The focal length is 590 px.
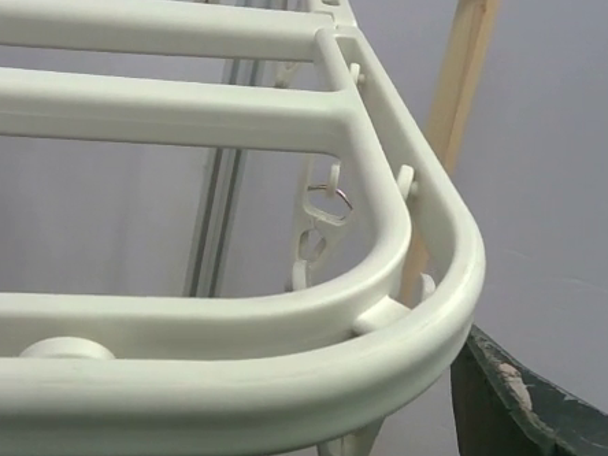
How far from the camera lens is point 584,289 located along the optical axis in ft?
1.516

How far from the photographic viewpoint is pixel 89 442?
6.3 cm

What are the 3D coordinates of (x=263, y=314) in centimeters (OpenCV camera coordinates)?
(-0.5, 1.1, 7.6)

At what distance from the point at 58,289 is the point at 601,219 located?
480 millimetres

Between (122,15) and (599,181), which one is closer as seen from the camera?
(122,15)

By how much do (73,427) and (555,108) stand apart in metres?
0.492

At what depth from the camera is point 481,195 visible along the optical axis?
1.685ft

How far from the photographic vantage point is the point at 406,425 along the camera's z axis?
558 millimetres

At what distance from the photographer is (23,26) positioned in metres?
0.201

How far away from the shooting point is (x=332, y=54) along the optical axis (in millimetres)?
183

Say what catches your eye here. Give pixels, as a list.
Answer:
- small clip peg [344,452]

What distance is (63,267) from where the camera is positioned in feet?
1.837

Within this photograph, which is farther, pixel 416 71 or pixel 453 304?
pixel 416 71

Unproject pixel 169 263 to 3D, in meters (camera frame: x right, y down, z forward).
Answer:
(-0.145, 0.040, 0.661)

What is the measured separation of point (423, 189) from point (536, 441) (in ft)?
0.187

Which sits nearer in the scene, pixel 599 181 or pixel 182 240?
pixel 599 181

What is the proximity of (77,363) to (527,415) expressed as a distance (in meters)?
0.062

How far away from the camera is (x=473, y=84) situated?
0.393 m
